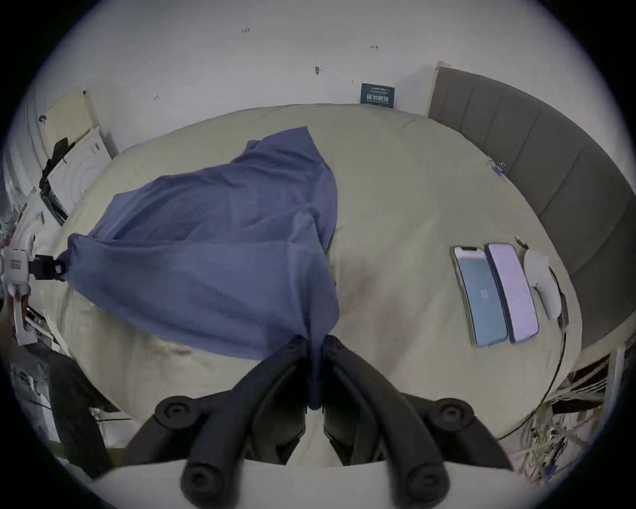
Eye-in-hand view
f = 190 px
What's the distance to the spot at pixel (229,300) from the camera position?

174 millimetres

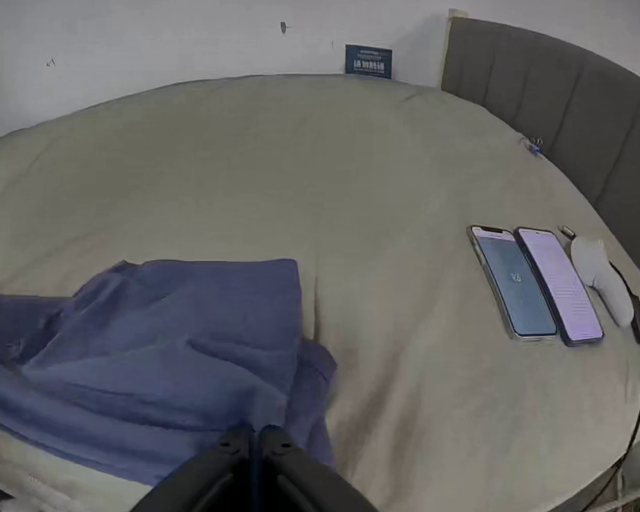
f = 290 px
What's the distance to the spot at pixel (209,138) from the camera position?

445 millimetres

